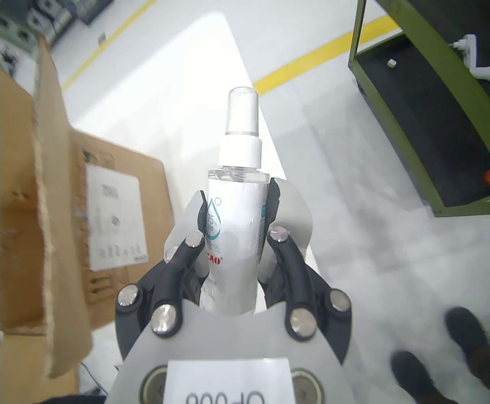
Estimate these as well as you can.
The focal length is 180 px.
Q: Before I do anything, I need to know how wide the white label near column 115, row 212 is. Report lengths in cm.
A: I'd put it at 7.2 centimetres.
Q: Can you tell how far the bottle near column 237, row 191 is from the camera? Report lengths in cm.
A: 10.1 centimetres.
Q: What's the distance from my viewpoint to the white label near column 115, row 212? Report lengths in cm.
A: Approximately 23.3 centimetres.
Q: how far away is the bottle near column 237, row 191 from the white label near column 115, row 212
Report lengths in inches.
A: 8.2 inches or so.
